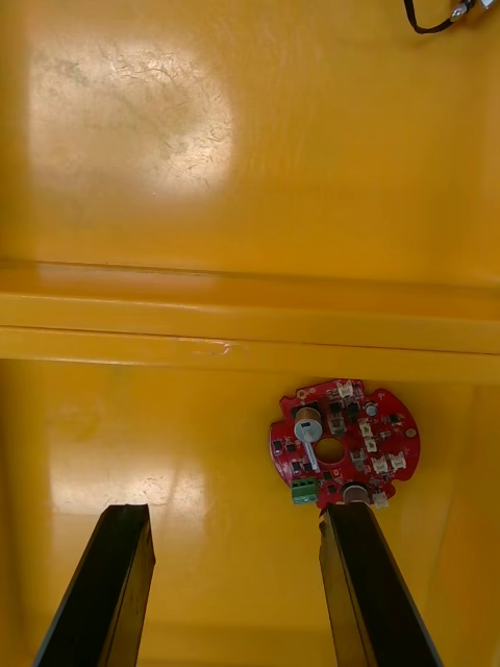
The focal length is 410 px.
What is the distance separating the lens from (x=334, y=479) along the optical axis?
0.263m

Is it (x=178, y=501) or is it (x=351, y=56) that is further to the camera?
(x=178, y=501)

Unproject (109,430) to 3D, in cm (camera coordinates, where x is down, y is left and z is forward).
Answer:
(7.0, 8.4, 26.4)

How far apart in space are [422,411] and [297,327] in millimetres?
130

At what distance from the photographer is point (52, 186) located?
0.225 m

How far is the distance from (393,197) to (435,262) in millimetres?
45

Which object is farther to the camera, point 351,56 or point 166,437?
point 166,437

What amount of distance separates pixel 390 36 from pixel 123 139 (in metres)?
0.146

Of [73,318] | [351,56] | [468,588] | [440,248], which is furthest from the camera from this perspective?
[468,588]

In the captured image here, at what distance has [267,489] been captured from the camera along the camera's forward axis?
0.274 metres

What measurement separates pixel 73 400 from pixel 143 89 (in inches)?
7.33

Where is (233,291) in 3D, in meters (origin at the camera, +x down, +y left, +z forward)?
(-0.016, 0.003, 0.202)

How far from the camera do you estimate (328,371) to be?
0.183 m

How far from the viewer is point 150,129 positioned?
0.217m

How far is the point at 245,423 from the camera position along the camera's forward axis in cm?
26.1

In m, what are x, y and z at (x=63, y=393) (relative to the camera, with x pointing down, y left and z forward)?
(0.044, 0.112, 0.258)

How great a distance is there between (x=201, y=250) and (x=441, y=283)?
0.139m

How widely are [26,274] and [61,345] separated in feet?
0.187

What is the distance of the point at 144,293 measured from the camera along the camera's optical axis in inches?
7.53

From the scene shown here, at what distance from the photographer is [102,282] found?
0.205 meters

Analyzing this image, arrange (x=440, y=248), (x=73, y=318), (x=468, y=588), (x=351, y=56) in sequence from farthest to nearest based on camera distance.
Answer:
1. (x=468, y=588)
2. (x=440, y=248)
3. (x=351, y=56)
4. (x=73, y=318)

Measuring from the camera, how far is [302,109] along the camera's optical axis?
213 mm

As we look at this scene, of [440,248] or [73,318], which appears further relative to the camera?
[440,248]
